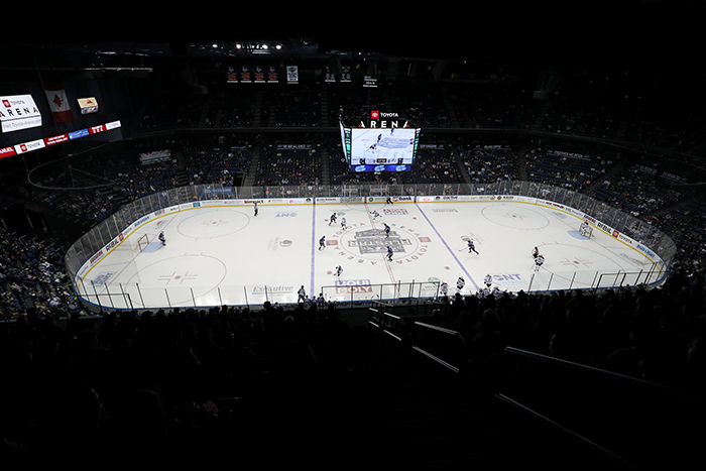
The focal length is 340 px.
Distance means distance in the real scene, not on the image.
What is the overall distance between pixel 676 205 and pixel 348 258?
983 inches

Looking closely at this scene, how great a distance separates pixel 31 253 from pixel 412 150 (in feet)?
78.6

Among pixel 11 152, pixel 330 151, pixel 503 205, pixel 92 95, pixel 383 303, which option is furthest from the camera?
pixel 330 151

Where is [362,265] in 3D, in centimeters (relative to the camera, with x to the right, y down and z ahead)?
(56, 176, 1984)

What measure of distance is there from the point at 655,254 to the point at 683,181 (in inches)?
473

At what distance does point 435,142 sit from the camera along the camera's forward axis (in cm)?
3962

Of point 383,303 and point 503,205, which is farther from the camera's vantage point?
point 503,205

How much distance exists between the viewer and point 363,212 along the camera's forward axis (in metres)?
29.0

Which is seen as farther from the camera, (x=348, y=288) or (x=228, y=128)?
(x=228, y=128)

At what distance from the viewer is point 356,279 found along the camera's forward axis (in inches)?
717

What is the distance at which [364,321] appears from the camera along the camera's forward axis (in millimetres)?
11633

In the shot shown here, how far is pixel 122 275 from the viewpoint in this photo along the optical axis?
1836 centimetres

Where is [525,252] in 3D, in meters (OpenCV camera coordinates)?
(11.18, 1.11, 22.05)

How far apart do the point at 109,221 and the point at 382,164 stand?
1879cm

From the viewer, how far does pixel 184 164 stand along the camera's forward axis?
113 ft

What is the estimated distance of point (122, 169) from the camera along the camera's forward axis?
30844mm

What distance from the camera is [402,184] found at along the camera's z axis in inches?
1305

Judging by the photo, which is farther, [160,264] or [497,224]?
[497,224]

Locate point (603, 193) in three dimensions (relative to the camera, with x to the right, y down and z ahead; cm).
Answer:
(2186, -370, 2975)

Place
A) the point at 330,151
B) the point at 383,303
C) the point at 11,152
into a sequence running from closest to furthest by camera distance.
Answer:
the point at 383,303 < the point at 11,152 < the point at 330,151

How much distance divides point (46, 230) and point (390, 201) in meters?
24.3

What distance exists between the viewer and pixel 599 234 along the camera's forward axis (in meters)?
24.8

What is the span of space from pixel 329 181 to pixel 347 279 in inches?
695
